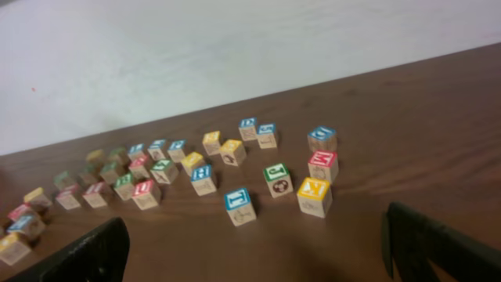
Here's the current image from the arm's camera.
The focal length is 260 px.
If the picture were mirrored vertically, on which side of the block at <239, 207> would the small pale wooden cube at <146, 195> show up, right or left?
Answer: Left.
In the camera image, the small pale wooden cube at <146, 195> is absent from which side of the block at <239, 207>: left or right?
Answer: Right.
